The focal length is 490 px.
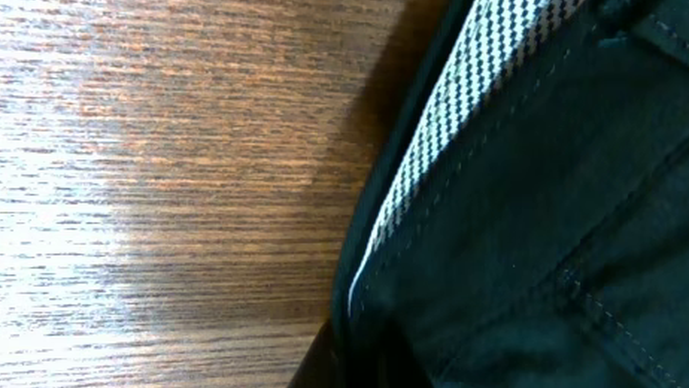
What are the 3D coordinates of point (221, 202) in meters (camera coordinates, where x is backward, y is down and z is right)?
(-0.082, 0.001, -0.020)

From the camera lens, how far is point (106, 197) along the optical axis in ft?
0.256

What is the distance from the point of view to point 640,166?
90 mm

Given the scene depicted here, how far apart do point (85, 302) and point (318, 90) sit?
0.180ft

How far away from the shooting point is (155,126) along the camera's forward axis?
74 mm

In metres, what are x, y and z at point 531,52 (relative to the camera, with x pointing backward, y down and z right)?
(-0.078, -0.024, 0.031)

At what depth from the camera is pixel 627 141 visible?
87 millimetres

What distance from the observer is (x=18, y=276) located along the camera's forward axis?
3.22 inches

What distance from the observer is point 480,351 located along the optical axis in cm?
10.1

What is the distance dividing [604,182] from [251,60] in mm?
68

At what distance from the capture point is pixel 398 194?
0.277 feet

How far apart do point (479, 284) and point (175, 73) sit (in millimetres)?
66

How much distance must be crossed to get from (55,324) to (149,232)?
0.025 meters

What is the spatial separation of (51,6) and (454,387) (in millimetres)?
99

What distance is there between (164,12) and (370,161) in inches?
1.53

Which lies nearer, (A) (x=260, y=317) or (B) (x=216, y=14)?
(B) (x=216, y=14)

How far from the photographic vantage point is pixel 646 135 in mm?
87

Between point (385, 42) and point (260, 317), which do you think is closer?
point (385, 42)

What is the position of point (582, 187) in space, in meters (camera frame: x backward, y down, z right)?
(-0.089, -0.001, 0.045)

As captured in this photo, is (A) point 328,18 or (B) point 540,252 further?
(B) point 540,252

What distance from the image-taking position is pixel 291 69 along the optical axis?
73mm
